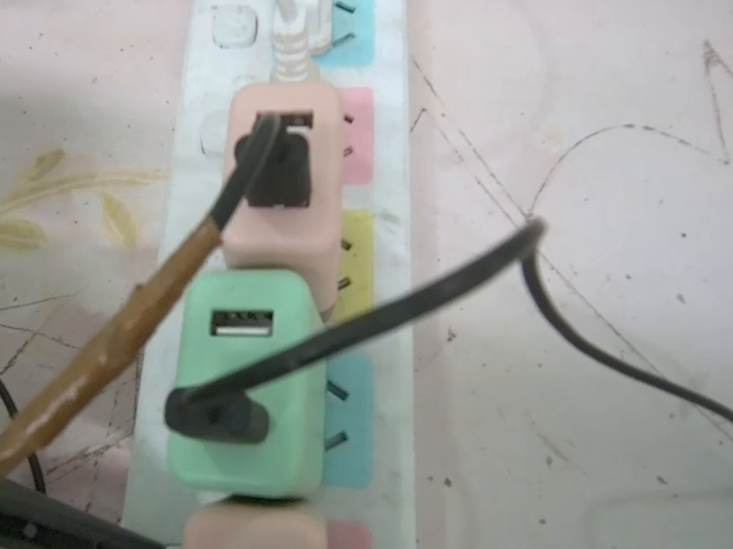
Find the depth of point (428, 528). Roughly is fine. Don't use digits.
six inches
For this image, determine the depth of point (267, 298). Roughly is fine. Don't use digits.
four inches
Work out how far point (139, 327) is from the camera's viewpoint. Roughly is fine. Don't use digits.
two inches
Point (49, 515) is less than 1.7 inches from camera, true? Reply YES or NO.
NO
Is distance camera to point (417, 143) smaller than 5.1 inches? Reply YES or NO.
NO
